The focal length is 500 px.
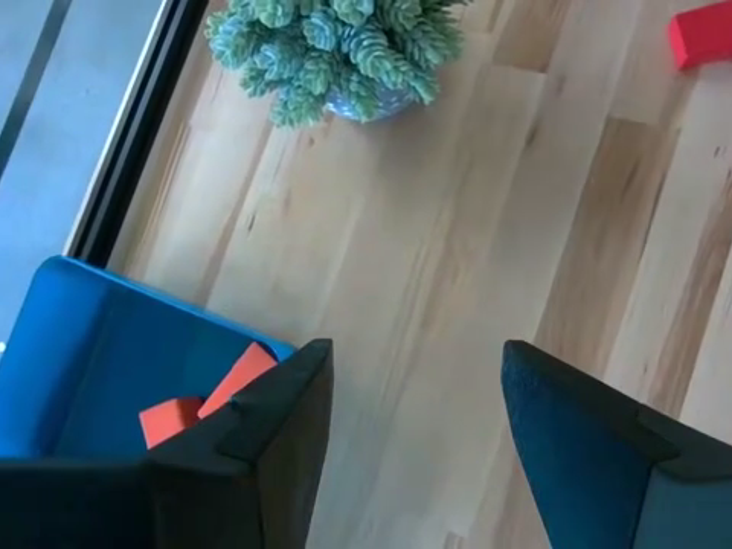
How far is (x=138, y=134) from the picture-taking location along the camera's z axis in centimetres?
38.7

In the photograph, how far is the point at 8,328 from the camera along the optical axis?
148.8cm

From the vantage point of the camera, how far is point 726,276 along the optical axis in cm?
27.8

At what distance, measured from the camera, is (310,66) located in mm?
256

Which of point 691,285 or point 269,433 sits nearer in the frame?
point 269,433

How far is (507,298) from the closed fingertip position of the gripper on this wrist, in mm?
214

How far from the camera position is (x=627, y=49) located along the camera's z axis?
1.028 ft

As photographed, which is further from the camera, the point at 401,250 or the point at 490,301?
the point at 401,250

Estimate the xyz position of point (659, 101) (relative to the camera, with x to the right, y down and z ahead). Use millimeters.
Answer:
(185, -109, 303)

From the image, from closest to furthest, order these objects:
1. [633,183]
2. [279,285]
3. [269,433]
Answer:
1. [269,433]
2. [633,183]
3. [279,285]

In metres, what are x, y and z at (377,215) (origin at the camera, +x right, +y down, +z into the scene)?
(0.008, -0.040, 0.341)

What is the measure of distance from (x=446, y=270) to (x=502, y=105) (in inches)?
4.64

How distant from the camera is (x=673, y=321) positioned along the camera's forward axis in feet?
0.926

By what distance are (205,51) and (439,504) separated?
378 mm

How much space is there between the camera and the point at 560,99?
32.0 cm

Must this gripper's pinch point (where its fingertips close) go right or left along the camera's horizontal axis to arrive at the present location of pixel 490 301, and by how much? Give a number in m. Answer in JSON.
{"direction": "right", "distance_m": 0.065}

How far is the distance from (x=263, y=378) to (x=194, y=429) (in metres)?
0.018

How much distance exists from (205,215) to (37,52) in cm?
174.4

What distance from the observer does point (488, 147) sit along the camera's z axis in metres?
0.328

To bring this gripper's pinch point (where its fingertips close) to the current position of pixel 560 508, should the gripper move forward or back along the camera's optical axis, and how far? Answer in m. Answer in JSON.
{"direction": "back", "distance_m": 0.030}

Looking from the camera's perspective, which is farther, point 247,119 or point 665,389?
point 247,119

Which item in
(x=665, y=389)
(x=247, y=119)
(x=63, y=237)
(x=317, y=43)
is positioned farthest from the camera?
(x=63, y=237)

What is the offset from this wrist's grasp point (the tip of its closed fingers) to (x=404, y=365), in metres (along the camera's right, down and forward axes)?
(0.012, 0.039, 0.210)

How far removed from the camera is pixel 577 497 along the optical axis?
2.89 inches

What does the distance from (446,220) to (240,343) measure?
0.167 m

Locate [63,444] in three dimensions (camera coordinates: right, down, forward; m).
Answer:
(-0.227, 0.128, 0.373)

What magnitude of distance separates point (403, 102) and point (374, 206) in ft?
0.231
